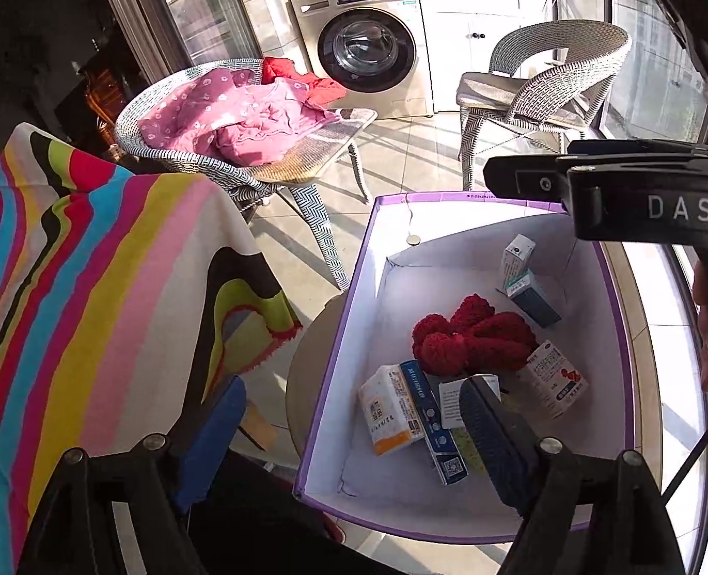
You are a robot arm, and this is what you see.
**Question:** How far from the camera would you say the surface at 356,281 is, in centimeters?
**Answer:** 27.9 cm

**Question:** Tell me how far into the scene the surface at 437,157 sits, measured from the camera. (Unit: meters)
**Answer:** 1.301 m

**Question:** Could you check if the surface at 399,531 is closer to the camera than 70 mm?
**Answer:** no

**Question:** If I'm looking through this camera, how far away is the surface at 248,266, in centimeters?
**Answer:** 28.4 cm

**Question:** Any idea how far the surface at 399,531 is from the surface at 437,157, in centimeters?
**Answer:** 139.9 cm

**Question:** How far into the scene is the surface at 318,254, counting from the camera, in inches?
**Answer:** 43.3 in

